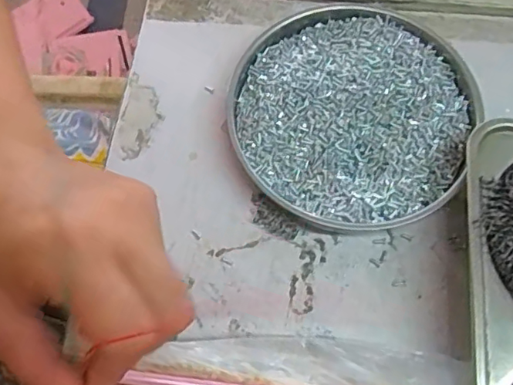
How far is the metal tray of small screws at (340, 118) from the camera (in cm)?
30.4
